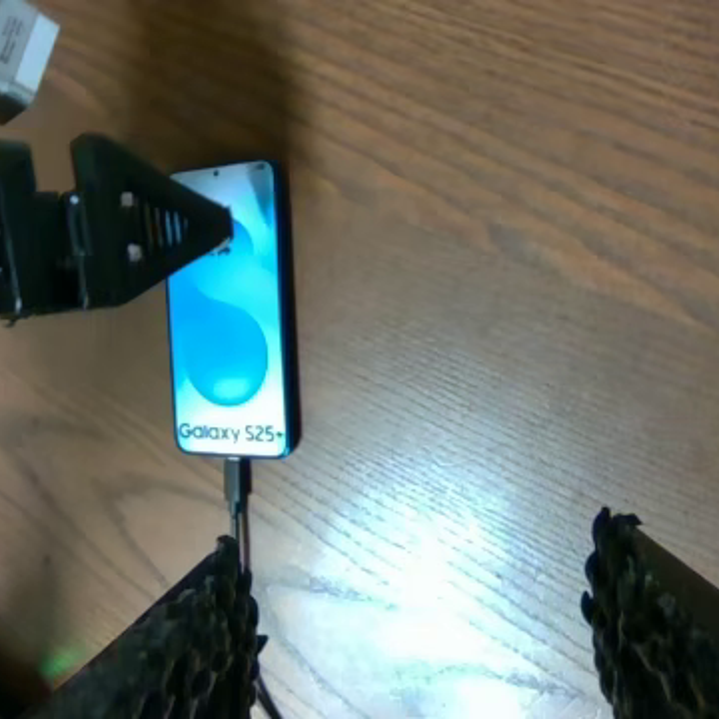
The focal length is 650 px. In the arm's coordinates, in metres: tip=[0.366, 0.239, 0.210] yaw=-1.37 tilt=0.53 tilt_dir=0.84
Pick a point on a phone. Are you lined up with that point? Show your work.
Phone: pixel (236, 322)
Spot straight below the gripper: (558, 429)
Error right in the image ~ -0.167 m
Error up in the image ~ 0.051 m
Image right, in the arm's axes = (cos(yaw), sin(yaw)) = (cos(-1.37), sin(-1.37)) = (0.199, -0.980)
Image up, in the arm's axes = (-sin(yaw), cos(yaw)) = (0.980, 0.199)
Move = error right * image right + error up * image up = -0.167 * (0.199, -0.980) + 0.051 * (0.980, 0.199) = (0.017, 0.174) m
Target = tip + move = (0.366, 0.239) + (0.017, 0.174) = (0.383, 0.413) m
Length of the move = sqrt(0.017**2 + 0.174**2) = 0.175 m
Lined up (within 0.02 m)? 0.175 >= 0.02, so no
